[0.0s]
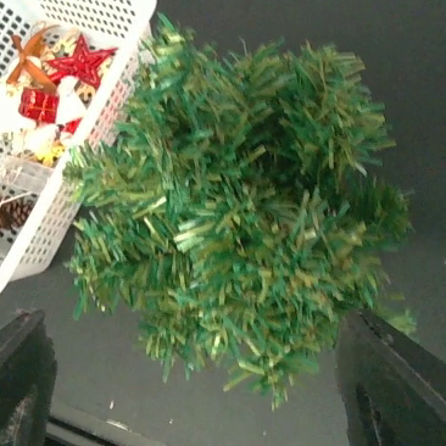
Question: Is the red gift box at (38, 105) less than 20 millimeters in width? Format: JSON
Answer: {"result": false}

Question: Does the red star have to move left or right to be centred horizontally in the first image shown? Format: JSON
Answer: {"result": "right"}

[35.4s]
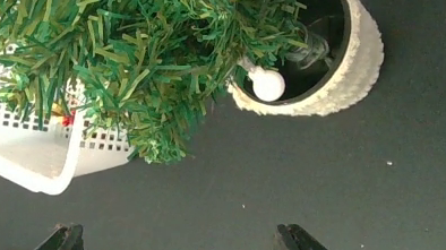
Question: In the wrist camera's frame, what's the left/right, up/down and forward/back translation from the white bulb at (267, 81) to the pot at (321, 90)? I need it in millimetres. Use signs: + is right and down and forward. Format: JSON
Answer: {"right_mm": 48, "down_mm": 3, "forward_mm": 64}

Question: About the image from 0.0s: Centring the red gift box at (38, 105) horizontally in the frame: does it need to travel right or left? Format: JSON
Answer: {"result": "right"}

